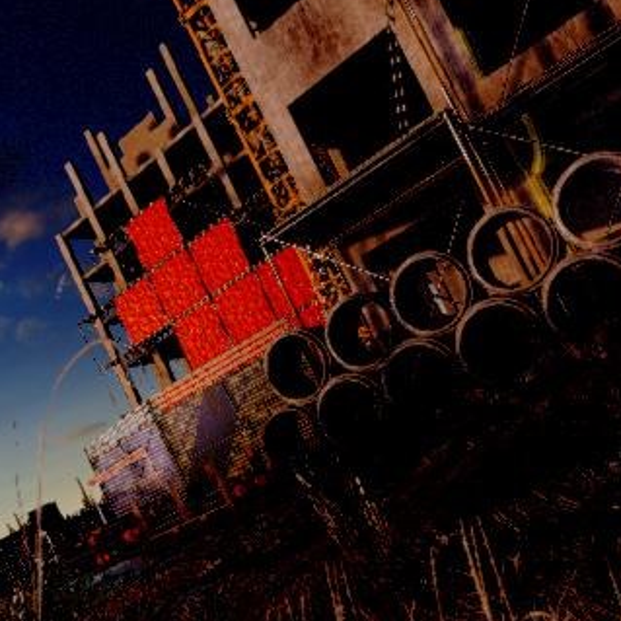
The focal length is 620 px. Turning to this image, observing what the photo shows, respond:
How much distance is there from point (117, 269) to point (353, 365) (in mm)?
43009

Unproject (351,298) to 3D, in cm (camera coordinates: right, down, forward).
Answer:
(63, -13, 963)

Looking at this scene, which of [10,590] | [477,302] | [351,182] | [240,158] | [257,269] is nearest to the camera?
[477,302]

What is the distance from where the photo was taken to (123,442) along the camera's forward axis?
14859mm

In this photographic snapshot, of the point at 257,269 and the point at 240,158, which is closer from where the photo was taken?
the point at 257,269

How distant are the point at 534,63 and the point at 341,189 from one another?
5.01 metres

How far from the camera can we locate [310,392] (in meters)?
10.8

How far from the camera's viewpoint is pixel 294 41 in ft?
49.8

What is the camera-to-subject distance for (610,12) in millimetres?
12191

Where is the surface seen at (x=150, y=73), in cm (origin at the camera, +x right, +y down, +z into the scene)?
(-1264, -1852, 5214)

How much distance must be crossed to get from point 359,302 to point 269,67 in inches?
306

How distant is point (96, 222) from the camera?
165 feet

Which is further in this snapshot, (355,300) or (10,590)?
(10,590)

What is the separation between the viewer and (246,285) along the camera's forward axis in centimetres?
4208

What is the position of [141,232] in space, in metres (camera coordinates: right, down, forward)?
(-12.12, -5.32, 45.85)

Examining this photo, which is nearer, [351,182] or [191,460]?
[351,182]

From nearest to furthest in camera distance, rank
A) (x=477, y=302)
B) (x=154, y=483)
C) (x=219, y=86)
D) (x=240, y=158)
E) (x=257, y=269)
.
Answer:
(x=477, y=302) < (x=154, y=483) < (x=219, y=86) < (x=257, y=269) < (x=240, y=158)

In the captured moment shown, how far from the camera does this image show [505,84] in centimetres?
1290

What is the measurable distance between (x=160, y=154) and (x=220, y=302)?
40.8 ft

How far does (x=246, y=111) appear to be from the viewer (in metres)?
29.6

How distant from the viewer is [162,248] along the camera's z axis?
45.1 m

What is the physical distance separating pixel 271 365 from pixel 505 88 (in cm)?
756

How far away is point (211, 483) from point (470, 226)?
11955 mm
